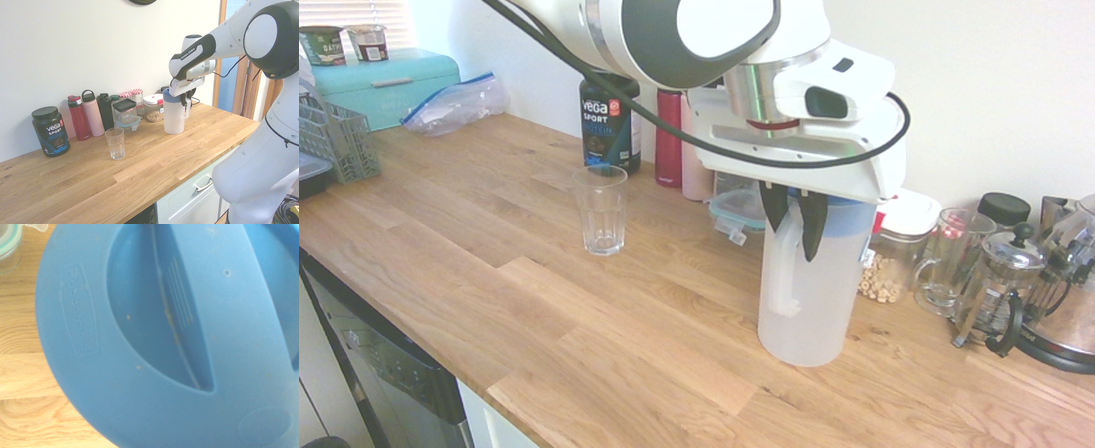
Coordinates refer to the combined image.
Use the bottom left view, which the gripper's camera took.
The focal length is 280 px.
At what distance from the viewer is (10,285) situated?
35.3 centimetres

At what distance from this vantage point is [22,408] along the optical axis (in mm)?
315

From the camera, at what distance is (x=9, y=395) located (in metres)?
0.317

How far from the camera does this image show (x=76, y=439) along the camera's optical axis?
1.030 ft

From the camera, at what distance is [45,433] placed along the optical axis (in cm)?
31.1

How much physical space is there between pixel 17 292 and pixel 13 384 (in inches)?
4.44

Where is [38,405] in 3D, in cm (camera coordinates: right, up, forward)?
(-12.4, -8.1, 31.8)

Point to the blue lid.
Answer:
(163, 341)

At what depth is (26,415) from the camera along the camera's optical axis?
31.3 cm

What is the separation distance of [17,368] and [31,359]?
0.017m

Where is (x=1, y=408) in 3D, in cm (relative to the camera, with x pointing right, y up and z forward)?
(-16.2, -8.2, 31.2)

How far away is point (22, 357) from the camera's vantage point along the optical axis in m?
0.330

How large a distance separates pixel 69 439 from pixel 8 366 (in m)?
0.108

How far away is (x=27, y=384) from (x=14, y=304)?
99 millimetres

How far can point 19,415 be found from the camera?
312 millimetres
